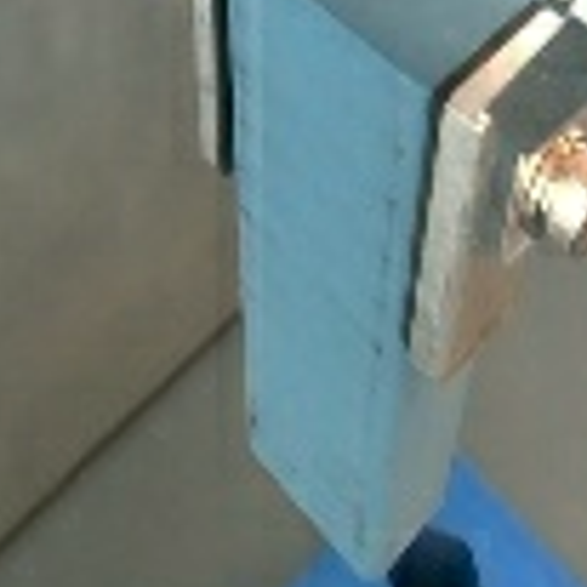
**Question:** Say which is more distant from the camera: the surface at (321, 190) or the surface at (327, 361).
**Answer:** The surface at (327, 361).

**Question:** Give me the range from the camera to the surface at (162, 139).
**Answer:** 496 mm.

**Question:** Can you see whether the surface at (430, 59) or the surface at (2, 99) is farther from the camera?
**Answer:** The surface at (2, 99).

